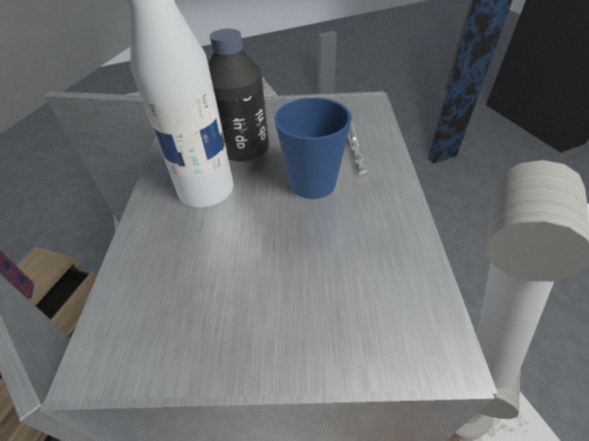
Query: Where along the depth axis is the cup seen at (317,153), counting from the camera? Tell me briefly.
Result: 325 mm or so.
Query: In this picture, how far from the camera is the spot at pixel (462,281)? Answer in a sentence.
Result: It's roughly 2046 mm from the lens.
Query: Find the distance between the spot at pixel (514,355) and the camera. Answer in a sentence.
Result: I'd estimate 498 mm.
